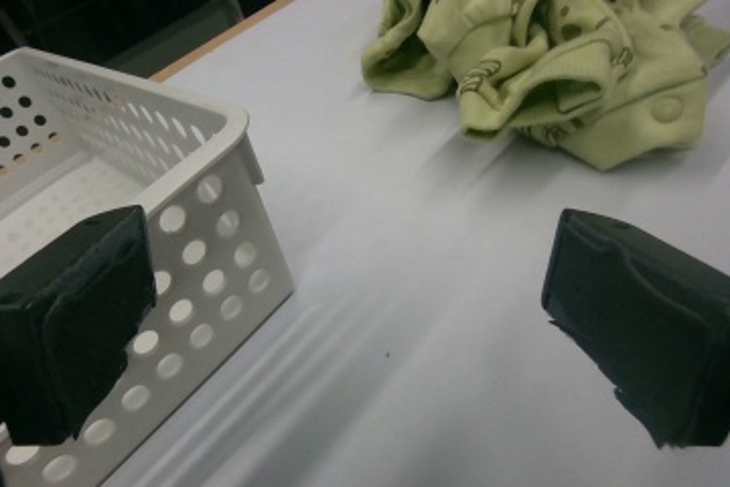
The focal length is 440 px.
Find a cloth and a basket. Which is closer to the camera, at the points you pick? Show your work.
Cloth: at (578, 72), depth ≈ 16.5 cm
Basket: at (27, 187), depth ≈ 33.0 cm
Comparison: 16.5 < 33.0
Closer to the camera: cloth
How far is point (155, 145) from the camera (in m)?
0.211
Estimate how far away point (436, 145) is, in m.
0.238
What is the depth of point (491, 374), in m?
0.144
